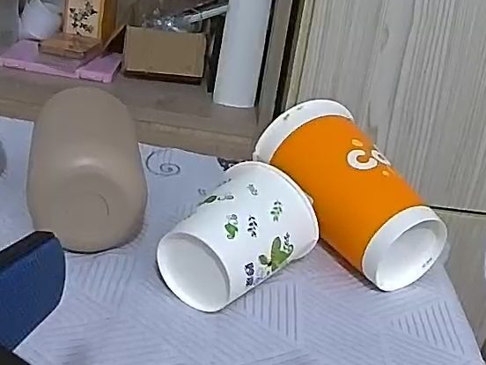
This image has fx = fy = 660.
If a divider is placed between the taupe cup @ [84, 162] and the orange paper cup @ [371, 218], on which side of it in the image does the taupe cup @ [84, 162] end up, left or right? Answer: left
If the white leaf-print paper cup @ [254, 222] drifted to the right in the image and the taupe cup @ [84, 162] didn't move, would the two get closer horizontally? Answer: no
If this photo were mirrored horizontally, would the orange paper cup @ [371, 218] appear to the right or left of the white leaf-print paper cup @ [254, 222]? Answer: left
